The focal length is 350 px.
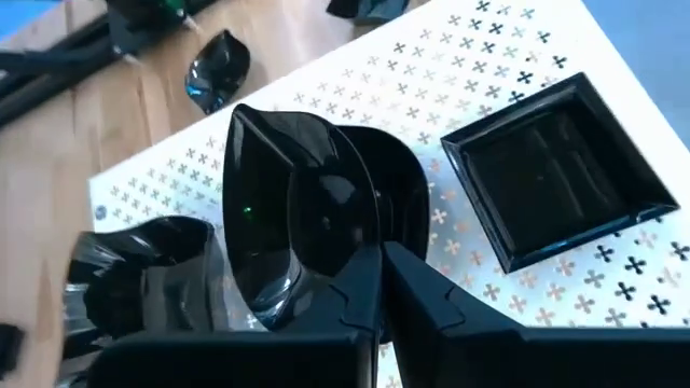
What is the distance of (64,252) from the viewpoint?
1.486 ft

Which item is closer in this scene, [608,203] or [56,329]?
[608,203]

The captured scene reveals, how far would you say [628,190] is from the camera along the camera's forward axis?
0.137m

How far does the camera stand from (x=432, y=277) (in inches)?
3.10

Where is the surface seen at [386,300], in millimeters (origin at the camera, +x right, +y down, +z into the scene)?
(9, 28, 92)

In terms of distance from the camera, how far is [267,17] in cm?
43.6

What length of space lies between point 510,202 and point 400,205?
4.8 centimetres

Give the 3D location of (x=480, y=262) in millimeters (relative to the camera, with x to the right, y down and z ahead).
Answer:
(58, 31, 159)

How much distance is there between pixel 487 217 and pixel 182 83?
1.454ft

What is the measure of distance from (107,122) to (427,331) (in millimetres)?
567

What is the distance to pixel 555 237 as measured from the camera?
0.143 m

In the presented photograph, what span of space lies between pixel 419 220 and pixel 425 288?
0.077m

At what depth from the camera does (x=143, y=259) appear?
0.189m

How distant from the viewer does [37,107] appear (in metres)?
0.539

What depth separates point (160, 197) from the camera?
0.741 ft

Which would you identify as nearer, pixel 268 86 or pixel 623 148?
pixel 623 148

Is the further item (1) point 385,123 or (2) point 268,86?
(2) point 268,86
